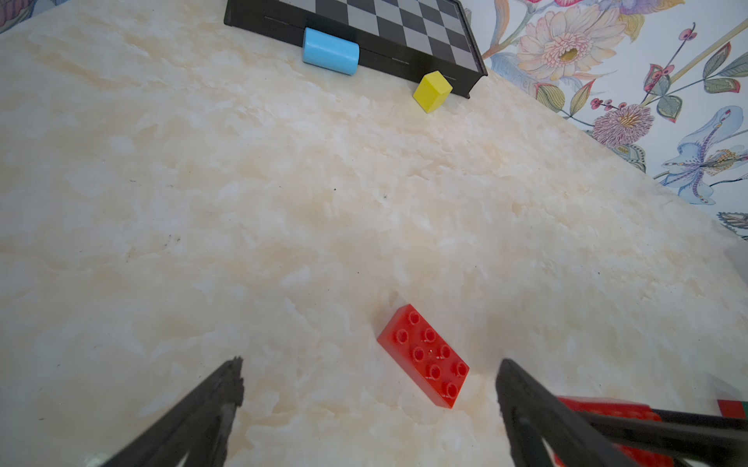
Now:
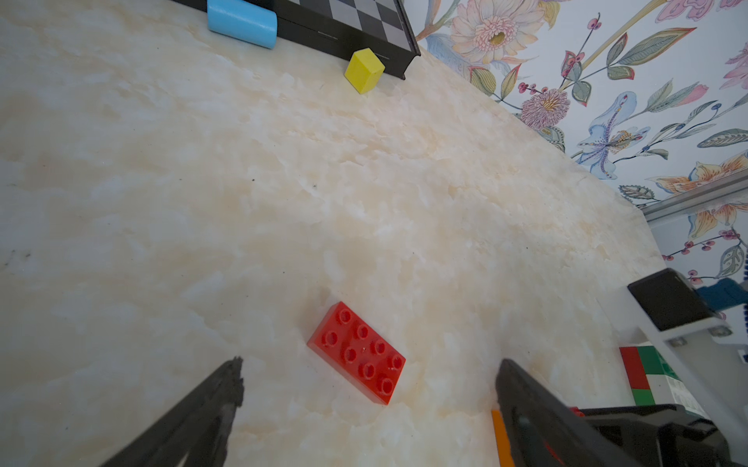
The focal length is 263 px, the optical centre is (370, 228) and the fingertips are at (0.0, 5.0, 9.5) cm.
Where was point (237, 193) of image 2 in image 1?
[322, 200]
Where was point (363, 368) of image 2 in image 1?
[429, 369]
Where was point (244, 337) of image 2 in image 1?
[326, 325]
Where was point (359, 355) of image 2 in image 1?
[426, 356]
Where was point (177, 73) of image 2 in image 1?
[279, 98]
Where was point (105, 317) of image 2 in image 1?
[226, 294]
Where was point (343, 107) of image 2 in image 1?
[411, 125]
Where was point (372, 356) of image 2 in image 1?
[438, 359]
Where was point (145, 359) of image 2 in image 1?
[252, 332]
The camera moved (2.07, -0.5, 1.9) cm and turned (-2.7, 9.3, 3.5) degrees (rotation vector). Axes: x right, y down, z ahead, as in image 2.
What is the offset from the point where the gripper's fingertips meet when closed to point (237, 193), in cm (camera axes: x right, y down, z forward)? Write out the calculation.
Same point in image 1: (322, 200)
Lens distortion: small
With the camera's turn undone = (322, 200) rotated by (2.7, -9.3, -3.5) degrees = (274, 190)
Shift in x = 274 - 237 = 37 px
Pixels from centre = 274 - 370 = -96 px
Depth = (focal length * move right - pixels from centre * move ahead) / shift = (263 * 2.07 - (-96) * 1.9) / 37 = (544.41 - (-182.4)) / 37 = 726.81 / 37 = 19.6 cm
Right of the camera ~ -10.0 cm
Down from the camera ~ -2.4 cm
Offset = (right, down, depth) - fingertips = (-10.0, -2.4, 19.6) - (0.0, 5.0, 9.5) = (-10.0, -7.4, 10.1) cm
Between the fingers? no
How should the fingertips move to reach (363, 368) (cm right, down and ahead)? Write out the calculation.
Same point in image 1: (429, 369)
Lens distortion: small
With the camera's turn undone = (429, 369) rotated by (2.7, -9.3, -3.5) degrees = (392, 348)
Shift in x = 392 - 363 = 29 px
Pixels from centre = 392 - 370 = 22 px
Depth = (focal length * move right - pixels from centre * move ahead) / shift = (263 * 2.07 - 22 * 1.9) / 29 = (544.41 - 41.8) / 29 = 502.61 / 29 = 17.3 cm
Right of the camera ~ -0.5 cm
Down from the camera ~ 8.7 cm
Offset = (right, down, depth) - fingertips = (-0.5, 8.7, 17.3) - (0.0, 5.0, 9.5) = (-0.5, 3.7, 7.8) cm
Between the fingers? no
